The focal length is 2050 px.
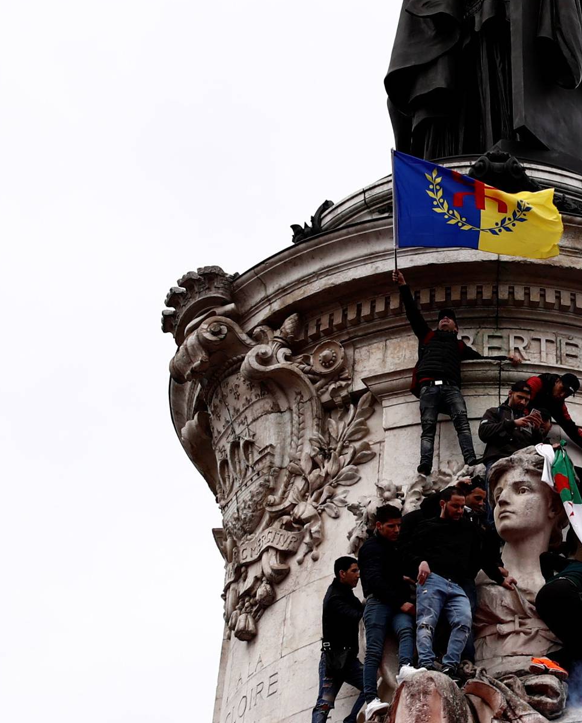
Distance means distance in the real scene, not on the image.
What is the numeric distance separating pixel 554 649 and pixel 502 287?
14.7 ft

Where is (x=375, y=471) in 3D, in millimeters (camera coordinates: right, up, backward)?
(770, -1006, -18638)

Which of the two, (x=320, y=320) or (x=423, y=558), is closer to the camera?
(x=423, y=558)

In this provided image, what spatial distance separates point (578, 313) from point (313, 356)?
8.45 ft

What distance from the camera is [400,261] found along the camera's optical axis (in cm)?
1977

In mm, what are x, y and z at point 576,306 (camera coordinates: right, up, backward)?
(2724, 525, -19547)

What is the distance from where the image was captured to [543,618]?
16469 mm

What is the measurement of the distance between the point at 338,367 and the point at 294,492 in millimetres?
1348

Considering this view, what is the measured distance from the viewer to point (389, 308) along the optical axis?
19.8 metres

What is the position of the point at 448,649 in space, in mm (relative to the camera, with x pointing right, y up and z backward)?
(1245, -2269, -16066)

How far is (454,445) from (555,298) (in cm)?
206

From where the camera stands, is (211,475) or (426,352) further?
(211,475)

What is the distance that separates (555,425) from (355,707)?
3273 mm

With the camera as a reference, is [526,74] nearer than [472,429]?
No

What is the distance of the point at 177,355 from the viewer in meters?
20.7

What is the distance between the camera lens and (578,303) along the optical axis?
1956cm

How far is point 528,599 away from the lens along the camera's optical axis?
16.7 m

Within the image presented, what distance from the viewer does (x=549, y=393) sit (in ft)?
59.2

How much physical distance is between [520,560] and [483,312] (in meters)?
3.33

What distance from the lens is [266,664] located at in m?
18.3

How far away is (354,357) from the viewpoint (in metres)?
19.8
